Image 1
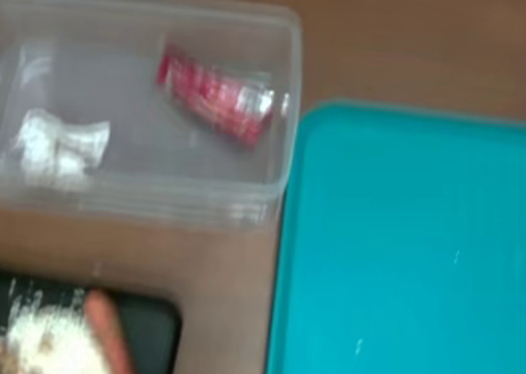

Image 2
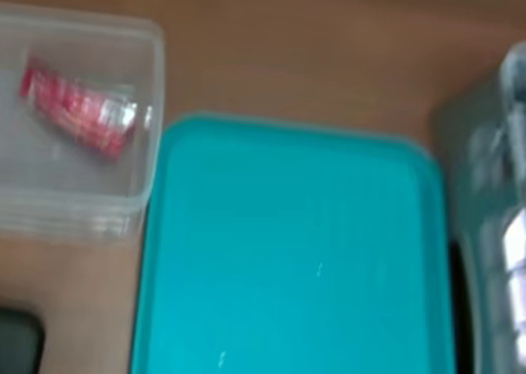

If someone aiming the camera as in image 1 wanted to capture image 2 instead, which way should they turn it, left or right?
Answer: Right.
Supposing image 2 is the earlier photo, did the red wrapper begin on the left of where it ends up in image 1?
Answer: Yes.
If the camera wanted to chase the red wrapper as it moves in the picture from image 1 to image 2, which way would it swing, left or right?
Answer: Left.
